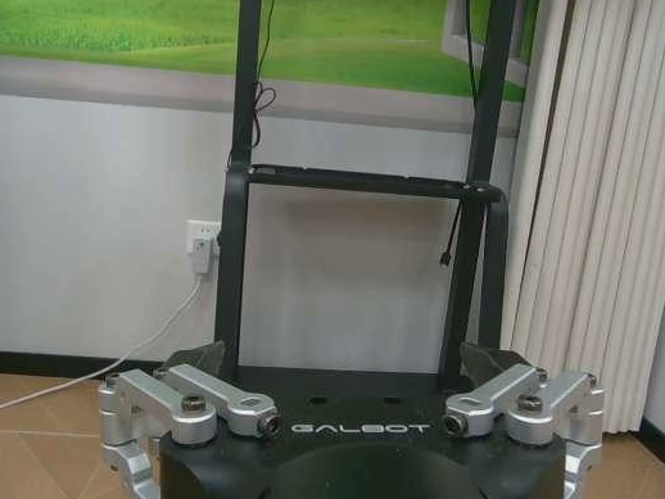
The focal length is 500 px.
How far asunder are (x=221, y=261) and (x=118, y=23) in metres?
0.60

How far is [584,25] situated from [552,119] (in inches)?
7.65

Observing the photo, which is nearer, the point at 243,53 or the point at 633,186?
the point at 243,53

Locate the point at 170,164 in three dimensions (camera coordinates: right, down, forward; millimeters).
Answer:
(-381, -199, 1161)

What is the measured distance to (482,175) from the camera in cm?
110.1

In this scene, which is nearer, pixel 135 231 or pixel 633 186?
pixel 633 186

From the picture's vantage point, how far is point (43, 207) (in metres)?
1.16

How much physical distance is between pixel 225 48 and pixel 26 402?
93.3cm

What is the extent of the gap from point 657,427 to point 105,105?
1488 millimetres

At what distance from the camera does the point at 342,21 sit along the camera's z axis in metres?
1.11

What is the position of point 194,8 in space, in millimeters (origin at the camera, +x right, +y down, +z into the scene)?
(-305, -534, 1084)

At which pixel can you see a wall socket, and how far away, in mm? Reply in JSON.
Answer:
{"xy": [202, 235], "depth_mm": 1196}

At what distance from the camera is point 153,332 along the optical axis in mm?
1256

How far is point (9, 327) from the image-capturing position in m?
1.23

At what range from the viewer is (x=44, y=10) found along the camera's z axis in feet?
3.48

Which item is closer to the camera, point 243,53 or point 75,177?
point 243,53

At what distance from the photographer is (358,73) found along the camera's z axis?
3.753 ft

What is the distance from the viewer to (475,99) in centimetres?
110.4
